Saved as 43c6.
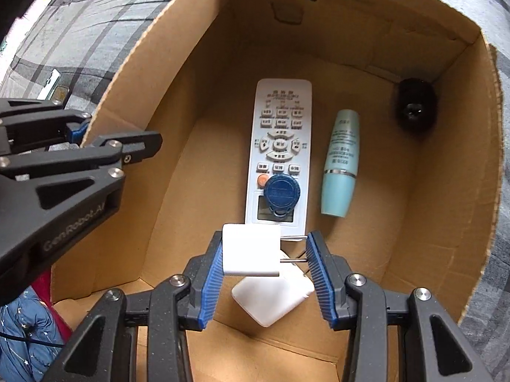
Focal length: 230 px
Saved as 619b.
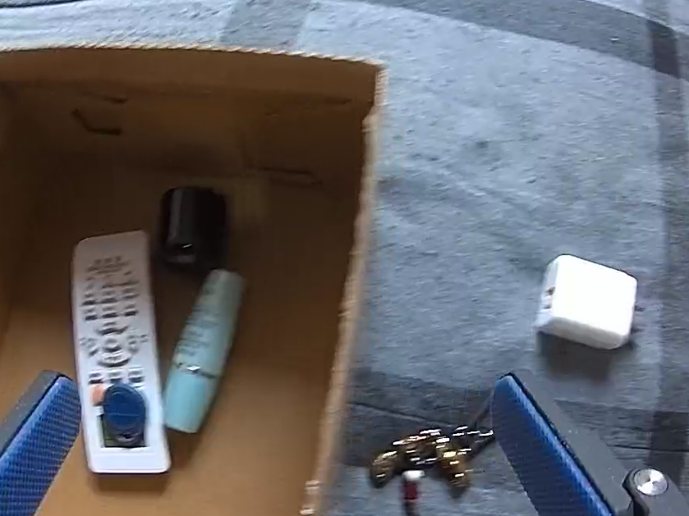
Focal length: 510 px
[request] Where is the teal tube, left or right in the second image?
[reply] Left.
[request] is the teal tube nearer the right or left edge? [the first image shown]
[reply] Right.
